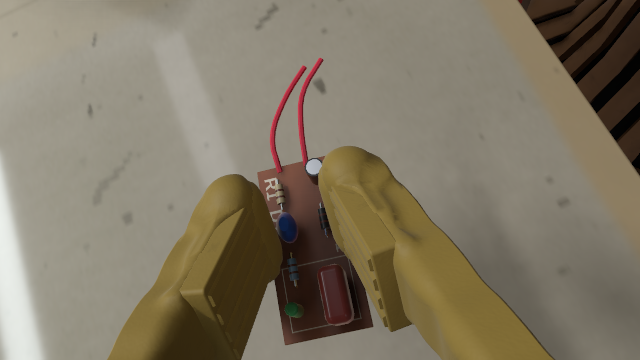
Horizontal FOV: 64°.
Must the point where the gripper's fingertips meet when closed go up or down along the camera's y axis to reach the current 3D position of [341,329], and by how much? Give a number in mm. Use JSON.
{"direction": "down", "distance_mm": 32}

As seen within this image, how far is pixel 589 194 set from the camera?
19.2 centimetres

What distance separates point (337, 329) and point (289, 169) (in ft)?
0.155

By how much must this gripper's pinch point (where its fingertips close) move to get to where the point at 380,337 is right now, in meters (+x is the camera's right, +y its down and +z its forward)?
(0.028, 0.051, 0.053)

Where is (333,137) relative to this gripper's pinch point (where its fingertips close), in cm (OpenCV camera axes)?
(1.1, -2.5, 7.9)

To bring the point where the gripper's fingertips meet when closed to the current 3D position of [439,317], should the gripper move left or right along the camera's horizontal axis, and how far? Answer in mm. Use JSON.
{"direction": "right", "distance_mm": 25}

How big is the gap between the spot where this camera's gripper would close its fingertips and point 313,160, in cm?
1.5

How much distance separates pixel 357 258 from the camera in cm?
11.3

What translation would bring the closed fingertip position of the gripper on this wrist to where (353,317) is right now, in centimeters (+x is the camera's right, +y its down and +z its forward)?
(1.4, 2.8, -0.3)

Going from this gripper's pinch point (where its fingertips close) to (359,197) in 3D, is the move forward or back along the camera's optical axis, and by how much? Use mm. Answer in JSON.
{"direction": "back", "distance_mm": 23}

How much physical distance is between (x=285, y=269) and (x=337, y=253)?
0.015 metres

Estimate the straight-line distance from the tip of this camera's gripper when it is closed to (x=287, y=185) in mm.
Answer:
16

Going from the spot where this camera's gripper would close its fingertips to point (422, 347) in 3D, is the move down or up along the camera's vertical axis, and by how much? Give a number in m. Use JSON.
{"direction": "down", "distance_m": 0.053}

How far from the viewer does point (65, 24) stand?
0.838ft

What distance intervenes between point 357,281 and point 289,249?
21 millimetres

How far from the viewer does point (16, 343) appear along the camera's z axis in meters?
0.211

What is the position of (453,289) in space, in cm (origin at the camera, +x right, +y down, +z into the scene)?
(2.2, 1.8, 8.5)

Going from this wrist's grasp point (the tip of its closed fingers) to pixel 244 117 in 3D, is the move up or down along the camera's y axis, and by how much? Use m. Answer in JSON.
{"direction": "up", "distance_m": 0.035}

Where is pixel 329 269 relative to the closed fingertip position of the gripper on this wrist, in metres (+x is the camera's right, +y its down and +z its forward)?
(0.008, 0.015, -0.004)

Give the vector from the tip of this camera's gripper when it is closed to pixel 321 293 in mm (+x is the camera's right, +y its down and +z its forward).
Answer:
(6, 21, -5)
